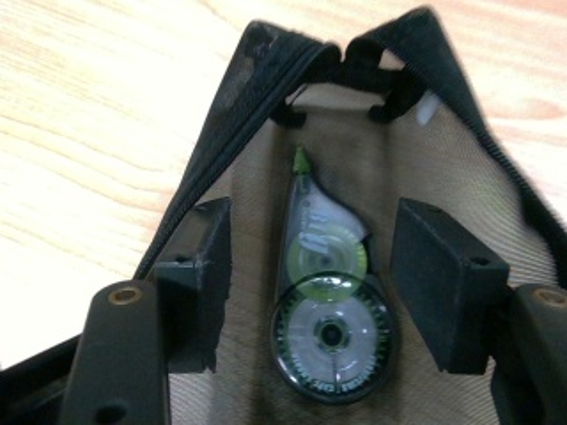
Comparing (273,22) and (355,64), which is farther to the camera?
(273,22)

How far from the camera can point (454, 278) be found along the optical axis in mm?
74

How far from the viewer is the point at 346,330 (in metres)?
0.123

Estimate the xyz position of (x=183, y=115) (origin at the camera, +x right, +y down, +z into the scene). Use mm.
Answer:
(-48, -47, 185)

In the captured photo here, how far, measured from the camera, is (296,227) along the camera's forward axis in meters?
0.149

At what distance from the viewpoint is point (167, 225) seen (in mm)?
91

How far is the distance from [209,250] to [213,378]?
97 millimetres

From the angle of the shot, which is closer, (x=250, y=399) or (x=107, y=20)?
(x=250, y=399)

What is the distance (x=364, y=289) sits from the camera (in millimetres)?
126

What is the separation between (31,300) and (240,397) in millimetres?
102

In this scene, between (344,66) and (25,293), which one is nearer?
(344,66)

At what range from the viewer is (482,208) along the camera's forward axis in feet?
0.541

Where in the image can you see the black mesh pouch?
(468, 133)

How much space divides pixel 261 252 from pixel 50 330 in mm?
97

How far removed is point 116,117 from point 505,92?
0.606 feet

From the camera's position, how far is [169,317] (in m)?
0.072

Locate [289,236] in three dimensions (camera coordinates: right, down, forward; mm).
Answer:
(2, 9, 148)

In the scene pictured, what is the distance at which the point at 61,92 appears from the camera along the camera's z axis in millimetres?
193
